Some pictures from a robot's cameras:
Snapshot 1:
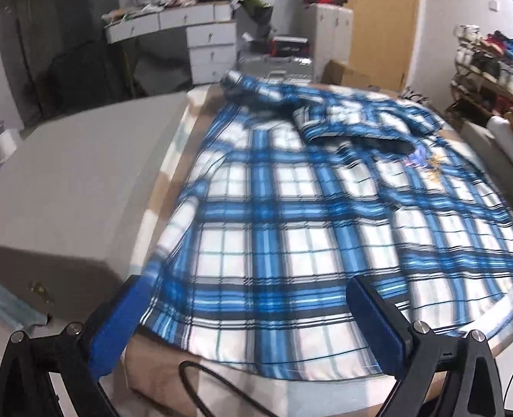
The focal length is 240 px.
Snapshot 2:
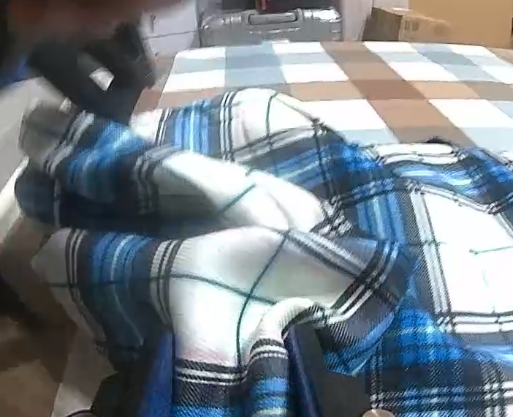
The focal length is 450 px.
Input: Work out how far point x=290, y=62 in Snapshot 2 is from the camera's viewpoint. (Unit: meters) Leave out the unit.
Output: 0.634
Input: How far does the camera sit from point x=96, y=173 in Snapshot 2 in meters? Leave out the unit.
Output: 0.166
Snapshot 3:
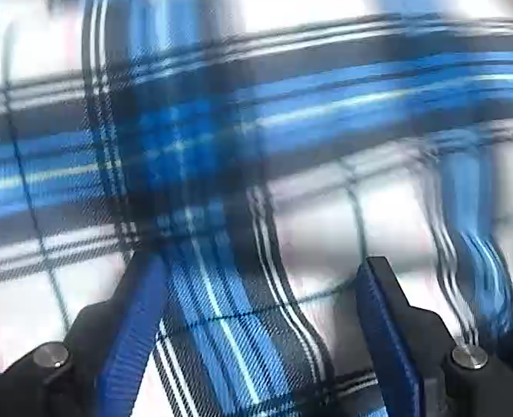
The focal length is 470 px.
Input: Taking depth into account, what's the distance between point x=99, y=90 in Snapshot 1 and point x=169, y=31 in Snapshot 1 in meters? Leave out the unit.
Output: 0.665
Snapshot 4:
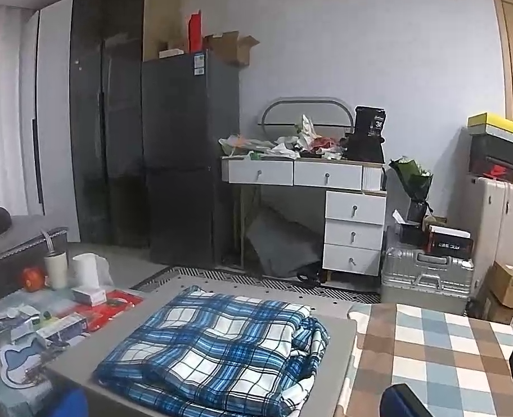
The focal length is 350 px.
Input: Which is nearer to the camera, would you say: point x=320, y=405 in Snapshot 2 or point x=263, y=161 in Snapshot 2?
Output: point x=320, y=405 in Snapshot 2
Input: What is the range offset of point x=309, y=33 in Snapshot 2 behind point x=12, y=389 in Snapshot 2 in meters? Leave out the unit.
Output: 1.316
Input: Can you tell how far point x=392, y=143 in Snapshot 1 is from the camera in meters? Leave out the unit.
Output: 0.320
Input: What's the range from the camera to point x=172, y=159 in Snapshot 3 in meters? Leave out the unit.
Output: 0.129
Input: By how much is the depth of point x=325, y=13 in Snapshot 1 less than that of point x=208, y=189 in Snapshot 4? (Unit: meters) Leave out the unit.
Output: 0.849
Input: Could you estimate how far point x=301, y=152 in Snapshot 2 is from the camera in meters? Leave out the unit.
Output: 0.226
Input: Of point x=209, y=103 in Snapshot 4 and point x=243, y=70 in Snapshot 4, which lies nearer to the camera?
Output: point x=209, y=103 in Snapshot 4
